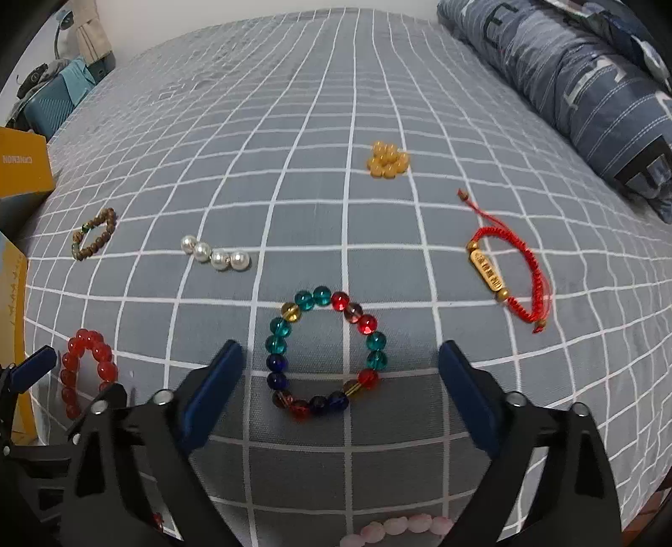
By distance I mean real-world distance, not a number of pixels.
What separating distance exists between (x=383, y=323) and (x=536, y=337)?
0.334ft

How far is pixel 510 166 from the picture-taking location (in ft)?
0.667

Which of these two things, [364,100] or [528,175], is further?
[364,100]

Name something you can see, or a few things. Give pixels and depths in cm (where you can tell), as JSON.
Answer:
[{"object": "quilt", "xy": [590, 83]}, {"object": "gold tube charm", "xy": [486, 271], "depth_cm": 13.8}, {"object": "yellow box", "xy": [24, 167]}, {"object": "multicolour bracelet", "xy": [326, 349]}]

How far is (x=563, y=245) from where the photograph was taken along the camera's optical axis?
15.0 cm

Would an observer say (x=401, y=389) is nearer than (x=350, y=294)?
Yes

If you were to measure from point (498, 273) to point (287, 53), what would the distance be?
59.1cm

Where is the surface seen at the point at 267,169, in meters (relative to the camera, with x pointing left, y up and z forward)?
(0.055, 0.083, 0.190)

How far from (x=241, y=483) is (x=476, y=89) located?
0.592m

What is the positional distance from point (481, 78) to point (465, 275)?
55.6 cm

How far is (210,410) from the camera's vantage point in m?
0.075

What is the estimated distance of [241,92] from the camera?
298mm

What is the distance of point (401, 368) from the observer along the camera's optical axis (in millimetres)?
120

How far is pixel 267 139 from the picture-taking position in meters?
0.216

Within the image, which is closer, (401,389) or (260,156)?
(401,389)

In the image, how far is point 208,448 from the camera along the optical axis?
0.319 feet

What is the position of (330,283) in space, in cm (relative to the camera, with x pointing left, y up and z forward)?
(0.3, -0.5, 14.1)

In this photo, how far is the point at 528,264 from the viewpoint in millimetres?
144
